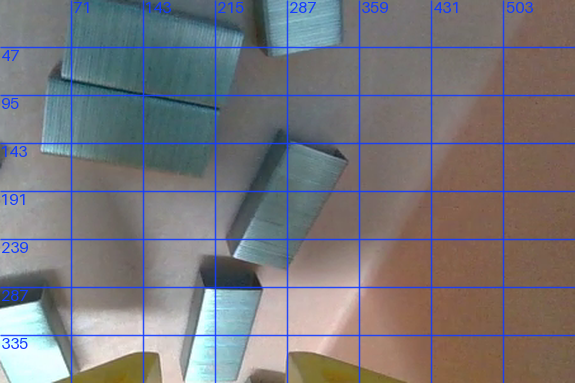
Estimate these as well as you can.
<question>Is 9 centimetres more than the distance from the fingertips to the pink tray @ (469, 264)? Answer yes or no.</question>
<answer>yes</answer>
